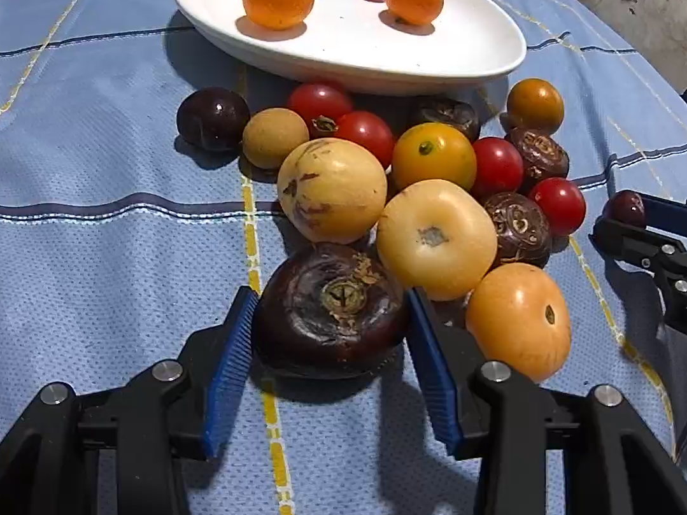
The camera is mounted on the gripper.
Width across the wrinkled dark fruit at 330,316, please.
Approximately 4.3 centimeters
What distance is there between the wrinkled dark fruit at 330,316 and the blue striped cloth at 54,236?
Approximately 11.9 centimeters
What's the depth to the wrinkled dark fruit at 330,316?
Approximately 10.6 centimeters
